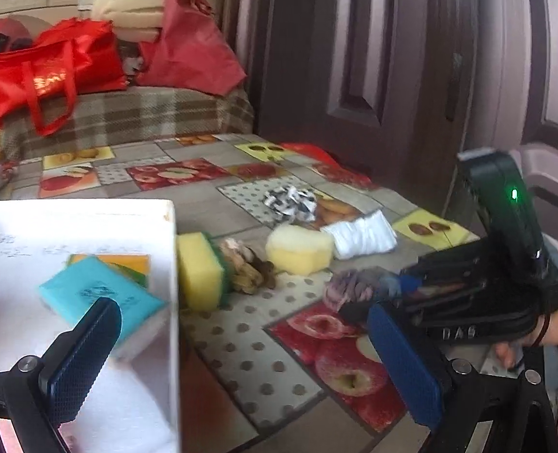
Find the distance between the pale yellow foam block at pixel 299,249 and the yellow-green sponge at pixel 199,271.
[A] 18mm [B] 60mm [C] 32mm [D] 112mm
[D]
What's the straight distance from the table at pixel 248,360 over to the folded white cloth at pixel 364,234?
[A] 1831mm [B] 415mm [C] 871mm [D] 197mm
[D]
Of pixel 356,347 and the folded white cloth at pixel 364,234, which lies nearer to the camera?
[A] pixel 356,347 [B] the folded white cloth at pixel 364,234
[A]
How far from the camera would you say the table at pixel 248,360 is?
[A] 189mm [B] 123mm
[A]
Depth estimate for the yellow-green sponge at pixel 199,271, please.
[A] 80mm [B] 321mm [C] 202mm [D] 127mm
[C]
